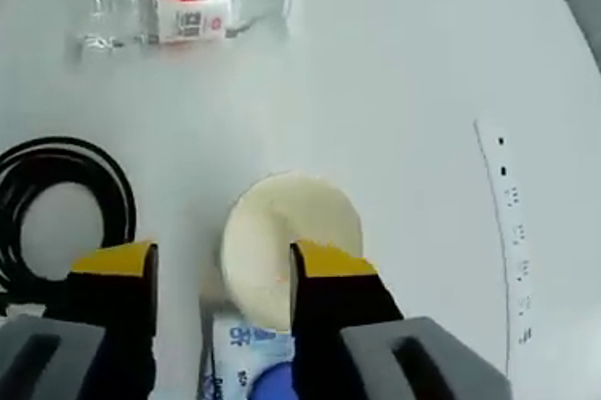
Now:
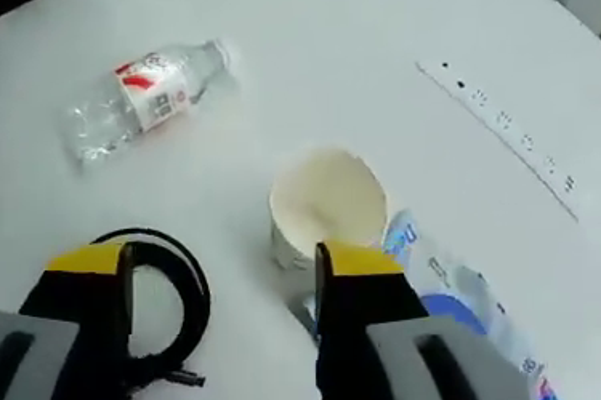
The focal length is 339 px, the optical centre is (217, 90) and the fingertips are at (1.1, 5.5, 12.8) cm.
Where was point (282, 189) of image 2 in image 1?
[259, 193]
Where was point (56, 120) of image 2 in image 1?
out of view
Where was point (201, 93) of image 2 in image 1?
[242, 29]
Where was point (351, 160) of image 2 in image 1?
[339, 198]
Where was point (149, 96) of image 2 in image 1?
[180, 9]
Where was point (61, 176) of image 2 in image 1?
[56, 57]
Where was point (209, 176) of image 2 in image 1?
[201, 124]
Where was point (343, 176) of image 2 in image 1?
[325, 209]
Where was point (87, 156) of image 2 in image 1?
[88, 42]
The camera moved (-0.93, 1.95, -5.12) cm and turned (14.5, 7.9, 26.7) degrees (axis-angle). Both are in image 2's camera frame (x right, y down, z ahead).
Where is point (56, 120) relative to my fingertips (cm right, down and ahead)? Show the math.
Same point in image 1: out of view, so can't triangulate
Depth: about 31.9 cm
Right of the camera: about -16.4 cm
Down from the camera: about 3.1 cm
Offset = (right, down, depth) - fingertips = (-16.4, 3.1, 31.9) - (1.1, 5.5, 12.8) = (-17.5, -2.4, 19.1) cm
Would closing now pinch that exact spot? no
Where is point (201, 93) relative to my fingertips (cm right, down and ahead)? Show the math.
Same point in image 1: (242, 29)
Lens distortion: small
Without the rotation = (242, 29) rotated by (-14.5, -7.9, -26.7) degrees = (186, 119)
Disparity in y = 119 - 93 = 26 px
Pixels from centre = 119 - 90 = 29 px
Depth = (focal length * move down - pixels from centre * move ahead) / disparity = (339 * 1.95 - 29 * (-5.12)) / 26 = (661.05 - (-148.48)) / 26 = 809.53 / 26 = 31.1 cm
Right of the camera = (x - centre x) * depth / focal length = (201 - 217) * 31.1 / 339 = -1.5 cm
Down from the camera = (y - centre y) * depth / focal length = (93 - 90) * 31.1 / 339 = 0.3 cm
Offset = (right, down, depth) - fingertips = (-1.5, 0.3, 31.1) - (1.1, 5.5, 12.8) = (-2.6, -5.2, 18.3) cm
Would closing now pinch that exact spot? no
